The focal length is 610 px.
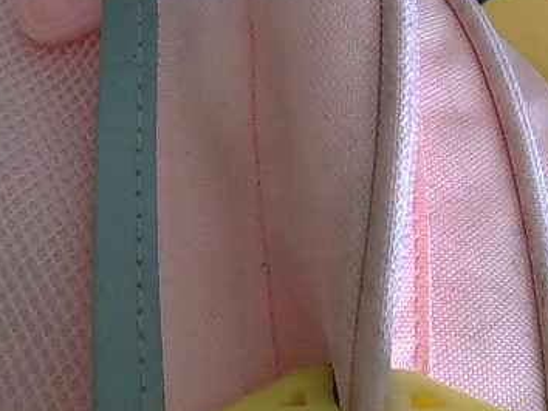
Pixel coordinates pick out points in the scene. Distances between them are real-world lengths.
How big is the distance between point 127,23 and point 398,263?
0.063 metres

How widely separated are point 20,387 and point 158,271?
1.04 inches

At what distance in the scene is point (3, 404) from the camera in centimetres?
9.7

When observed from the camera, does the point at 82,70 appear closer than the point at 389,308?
No

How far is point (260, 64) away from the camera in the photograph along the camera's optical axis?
10.6cm

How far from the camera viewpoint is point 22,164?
0.105 m

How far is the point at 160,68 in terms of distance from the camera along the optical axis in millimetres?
107

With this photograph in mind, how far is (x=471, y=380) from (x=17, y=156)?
8.2cm

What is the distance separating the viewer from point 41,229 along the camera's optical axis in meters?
0.103

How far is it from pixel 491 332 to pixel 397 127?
4.0 centimetres

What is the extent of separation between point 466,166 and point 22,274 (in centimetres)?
7.5

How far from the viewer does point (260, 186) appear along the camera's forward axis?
0.104 meters

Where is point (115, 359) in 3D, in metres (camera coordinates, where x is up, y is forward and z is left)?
(-0.022, 0.093, 0.023)

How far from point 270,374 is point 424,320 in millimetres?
26

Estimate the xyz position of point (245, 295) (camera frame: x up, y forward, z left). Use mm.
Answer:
(-14, 100, 4)

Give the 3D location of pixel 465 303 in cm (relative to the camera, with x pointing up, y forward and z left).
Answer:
(-1.6, 9.9, -3.2)

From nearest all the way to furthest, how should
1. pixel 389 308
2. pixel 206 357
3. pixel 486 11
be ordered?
pixel 389 308, pixel 206 357, pixel 486 11

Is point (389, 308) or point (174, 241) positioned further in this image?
point (174, 241)

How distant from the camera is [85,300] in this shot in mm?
100

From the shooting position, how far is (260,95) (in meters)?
0.105

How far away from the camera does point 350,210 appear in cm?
8.5

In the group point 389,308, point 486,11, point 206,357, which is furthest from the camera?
point 486,11

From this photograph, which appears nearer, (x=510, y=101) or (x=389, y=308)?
(x=389, y=308)
